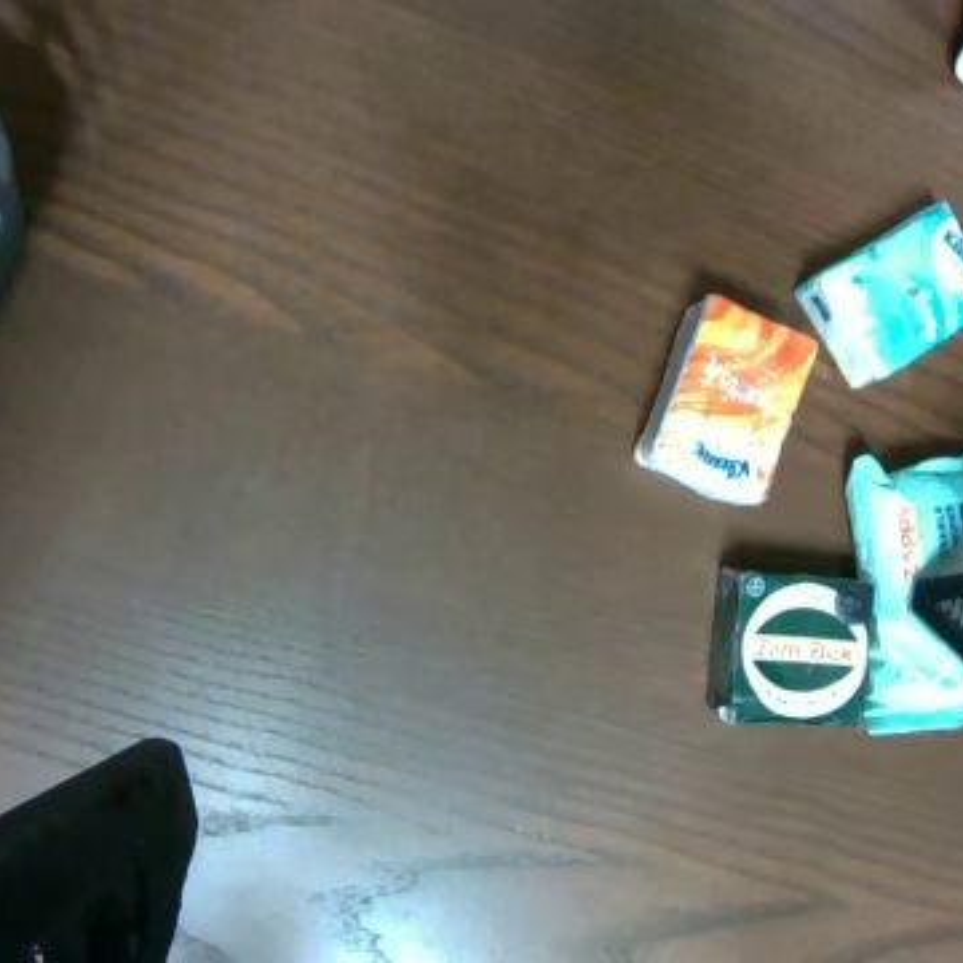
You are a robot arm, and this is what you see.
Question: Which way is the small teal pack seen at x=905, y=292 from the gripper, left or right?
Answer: Right

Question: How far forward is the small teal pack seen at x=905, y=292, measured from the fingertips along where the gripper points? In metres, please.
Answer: 0.296 meters

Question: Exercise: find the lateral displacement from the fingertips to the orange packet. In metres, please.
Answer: Right by 0.056 meters

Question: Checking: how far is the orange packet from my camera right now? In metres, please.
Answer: 0.351 meters

